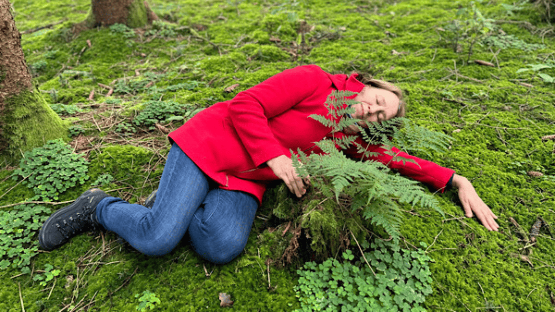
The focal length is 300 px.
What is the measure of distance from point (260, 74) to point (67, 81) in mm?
3022

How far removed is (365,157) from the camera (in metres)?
3.08

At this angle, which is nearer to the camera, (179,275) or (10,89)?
(179,275)

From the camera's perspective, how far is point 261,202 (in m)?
2.92

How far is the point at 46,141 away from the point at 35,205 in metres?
0.77

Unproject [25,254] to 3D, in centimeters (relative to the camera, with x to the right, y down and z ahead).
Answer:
(-199, 78, 234)

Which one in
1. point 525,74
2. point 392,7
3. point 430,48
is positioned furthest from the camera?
point 392,7

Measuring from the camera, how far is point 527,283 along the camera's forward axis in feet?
7.45

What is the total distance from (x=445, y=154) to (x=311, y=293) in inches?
87.8

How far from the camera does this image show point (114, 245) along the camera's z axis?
254 centimetres

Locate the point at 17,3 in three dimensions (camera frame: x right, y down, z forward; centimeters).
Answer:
(-724, -425, 827)

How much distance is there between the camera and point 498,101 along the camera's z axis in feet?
13.3

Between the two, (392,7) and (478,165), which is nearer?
(478,165)

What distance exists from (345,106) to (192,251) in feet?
5.83

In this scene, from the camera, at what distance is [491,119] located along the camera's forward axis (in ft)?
12.3

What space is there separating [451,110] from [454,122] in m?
0.28

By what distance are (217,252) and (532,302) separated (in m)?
2.35

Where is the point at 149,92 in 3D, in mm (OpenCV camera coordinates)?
(-1865, -936, 4332)

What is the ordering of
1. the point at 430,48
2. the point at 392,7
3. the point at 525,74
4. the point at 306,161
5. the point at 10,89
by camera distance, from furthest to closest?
the point at 392,7 > the point at 430,48 > the point at 525,74 > the point at 10,89 > the point at 306,161

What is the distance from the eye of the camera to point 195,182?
250 cm

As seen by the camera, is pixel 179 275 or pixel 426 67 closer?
pixel 179 275

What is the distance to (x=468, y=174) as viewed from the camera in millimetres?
3094

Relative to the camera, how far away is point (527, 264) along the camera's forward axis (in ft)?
7.93
